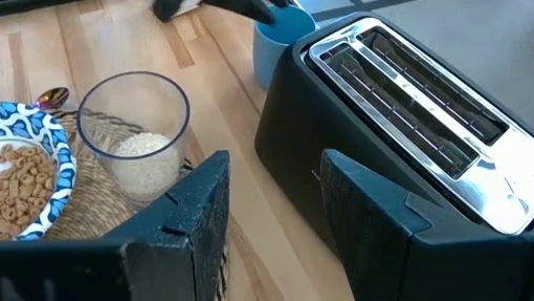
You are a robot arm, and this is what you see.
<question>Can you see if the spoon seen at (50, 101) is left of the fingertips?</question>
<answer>yes</answer>
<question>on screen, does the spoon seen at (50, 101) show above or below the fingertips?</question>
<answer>The spoon seen at (50, 101) appears above the fingertips in the photo.</answer>
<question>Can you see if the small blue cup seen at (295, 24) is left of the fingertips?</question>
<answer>no</answer>
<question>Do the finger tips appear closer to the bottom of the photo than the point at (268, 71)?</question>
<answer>Yes.</answer>
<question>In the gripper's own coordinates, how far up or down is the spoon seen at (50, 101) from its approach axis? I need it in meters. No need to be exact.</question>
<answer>The up/down move of the end effector in its own frame that lines it up with the spoon seen at (50, 101) is 0.08 meters down.</answer>
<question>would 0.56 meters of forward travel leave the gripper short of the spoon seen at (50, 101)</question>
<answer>no</answer>
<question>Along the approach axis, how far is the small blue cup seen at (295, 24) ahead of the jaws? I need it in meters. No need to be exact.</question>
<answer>Counting only the direction the gripper points, the small blue cup seen at (295, 24) is ahead of the jaw tips by 0.37 meters.</answer>
